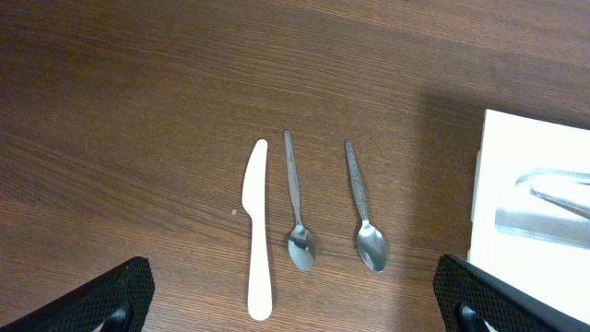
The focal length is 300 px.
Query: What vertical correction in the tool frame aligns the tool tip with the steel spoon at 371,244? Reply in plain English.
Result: In the gripper's own frame, the vertical correction needed to align with the steel spoon at 371,244 is 0.128 m down.
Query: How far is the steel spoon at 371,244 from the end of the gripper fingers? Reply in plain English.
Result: Approximately 0.220 m.
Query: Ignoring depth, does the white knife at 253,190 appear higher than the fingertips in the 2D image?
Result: Yes.
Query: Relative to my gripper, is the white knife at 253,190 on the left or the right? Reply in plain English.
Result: For the white knife at 253,190, it's left.
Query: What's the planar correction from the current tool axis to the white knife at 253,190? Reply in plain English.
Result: The gripper should go 0.043 m to the left and 0.083 m down.
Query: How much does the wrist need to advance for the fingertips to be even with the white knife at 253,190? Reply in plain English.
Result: Looks like 0.192 m.
